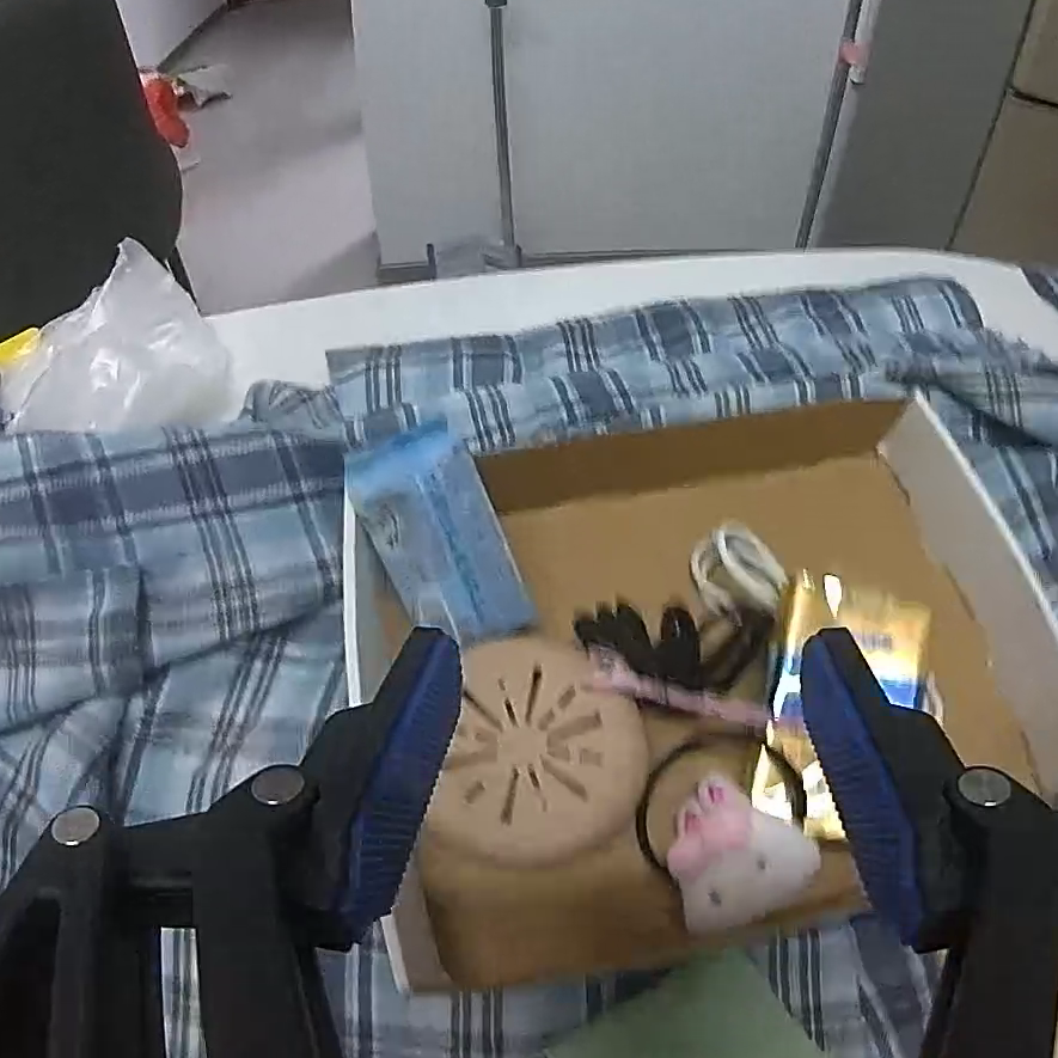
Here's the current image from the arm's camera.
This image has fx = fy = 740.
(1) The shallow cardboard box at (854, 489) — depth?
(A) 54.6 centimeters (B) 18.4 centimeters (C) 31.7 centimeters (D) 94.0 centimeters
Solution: C
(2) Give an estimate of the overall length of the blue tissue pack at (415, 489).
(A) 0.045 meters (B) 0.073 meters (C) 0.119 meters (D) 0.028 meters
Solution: B
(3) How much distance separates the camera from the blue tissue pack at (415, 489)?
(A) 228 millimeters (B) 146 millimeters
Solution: A
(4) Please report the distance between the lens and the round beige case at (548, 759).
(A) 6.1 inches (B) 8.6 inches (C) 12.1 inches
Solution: B
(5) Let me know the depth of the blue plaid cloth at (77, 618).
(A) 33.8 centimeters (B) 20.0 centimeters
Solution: B
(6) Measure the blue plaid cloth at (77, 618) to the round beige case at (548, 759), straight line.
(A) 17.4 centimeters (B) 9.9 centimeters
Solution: A
